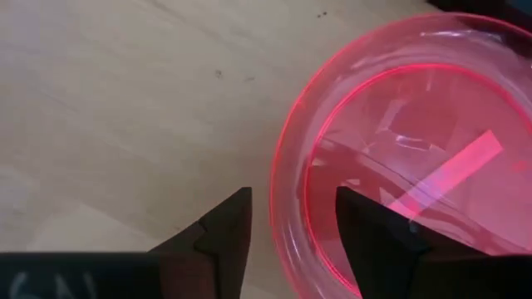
Input: Forward gap along the tool axis between gripper tips and the pink plate seen at [416, 158]? Measure in centimeters. Return JSON.
Output: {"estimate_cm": 1.4}
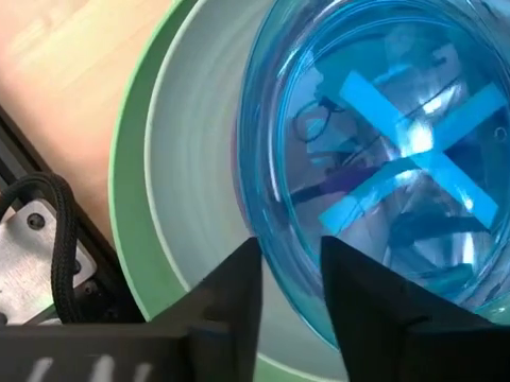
Input: Forward gap along the tool axis between gripper tips and the pale green plate seen at [191, 180]? Measure in centimeters. Return JSON.
Output: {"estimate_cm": 6.6}
